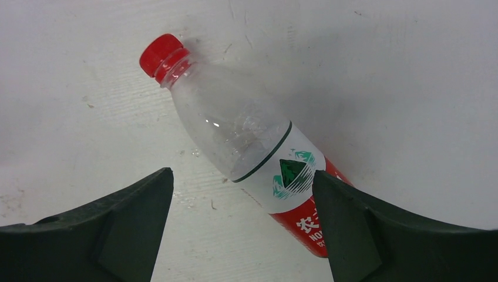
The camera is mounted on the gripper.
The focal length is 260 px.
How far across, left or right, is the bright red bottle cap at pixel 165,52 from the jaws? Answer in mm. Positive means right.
-50

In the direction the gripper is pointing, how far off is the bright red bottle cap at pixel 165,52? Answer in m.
0.068

